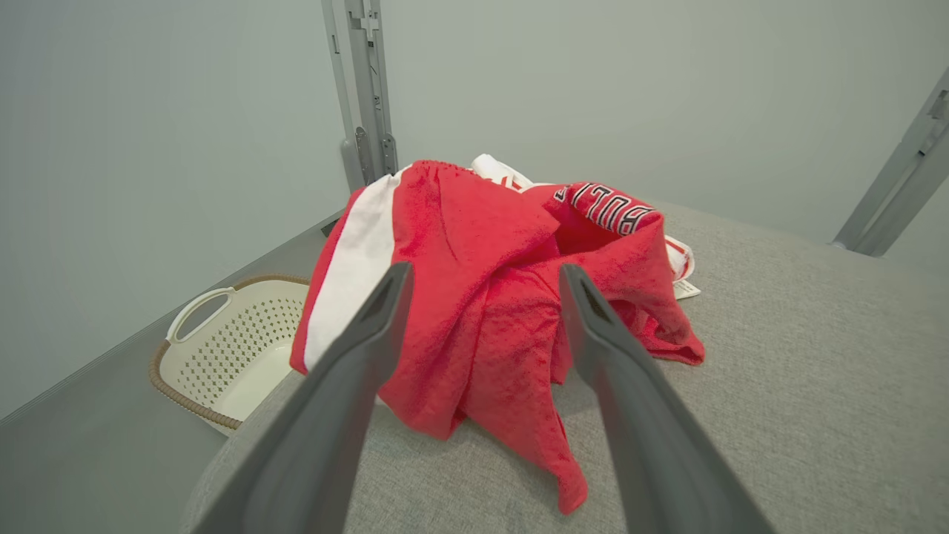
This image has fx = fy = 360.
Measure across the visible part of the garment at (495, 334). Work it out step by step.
Real span ≈ 15.6 cm
Opposite edges: (440, 439), (577, 183)
Span in pixels = √((577 − 440)² + (439 − 183)²) = 290 px
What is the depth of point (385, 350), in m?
0.082
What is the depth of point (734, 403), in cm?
21.2
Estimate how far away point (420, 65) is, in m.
0.791
